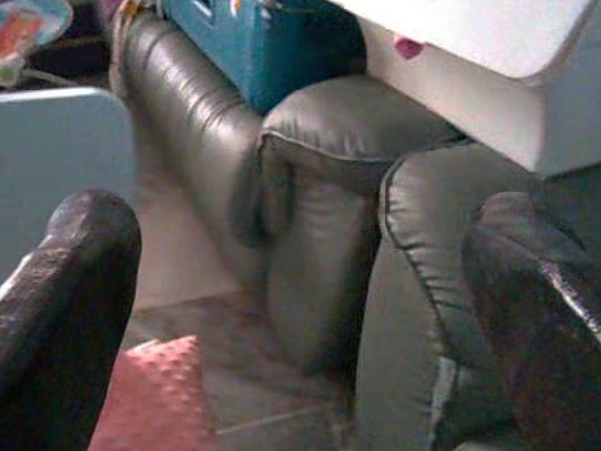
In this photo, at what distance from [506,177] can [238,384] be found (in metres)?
0.659

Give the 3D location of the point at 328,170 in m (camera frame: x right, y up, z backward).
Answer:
(0.033, 0.065, -0.620)

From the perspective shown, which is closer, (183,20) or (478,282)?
(478,282)

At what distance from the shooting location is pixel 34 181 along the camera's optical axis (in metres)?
0.493

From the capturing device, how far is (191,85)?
97.5cm

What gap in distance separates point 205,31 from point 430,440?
0.772m

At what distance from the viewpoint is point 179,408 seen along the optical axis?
55.7 cm

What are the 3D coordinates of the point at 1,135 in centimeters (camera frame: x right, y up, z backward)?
(-27.6, 8.3, -46.2)

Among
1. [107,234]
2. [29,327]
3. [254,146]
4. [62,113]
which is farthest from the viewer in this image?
[254,146]

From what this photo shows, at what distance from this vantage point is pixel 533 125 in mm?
491

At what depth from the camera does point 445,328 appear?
0.449 meters

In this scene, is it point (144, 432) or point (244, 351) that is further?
point (244, 351)

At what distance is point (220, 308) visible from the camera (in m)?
1.110

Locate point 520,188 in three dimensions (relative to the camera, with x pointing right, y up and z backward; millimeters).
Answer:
(209, 35, -508)

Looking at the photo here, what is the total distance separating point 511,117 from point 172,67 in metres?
0.740

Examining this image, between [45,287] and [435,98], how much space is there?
598mm

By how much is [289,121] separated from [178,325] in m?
0.578

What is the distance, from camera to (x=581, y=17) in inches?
14.04

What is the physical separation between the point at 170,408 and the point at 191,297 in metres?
0.582

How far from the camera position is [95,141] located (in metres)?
0.503

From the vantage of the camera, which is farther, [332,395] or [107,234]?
[332,395]

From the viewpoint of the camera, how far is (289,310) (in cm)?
88.1

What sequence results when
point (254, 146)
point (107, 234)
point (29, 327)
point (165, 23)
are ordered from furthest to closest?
point (165, 23), point (254, 146), point (107, 234), point (29, 327)
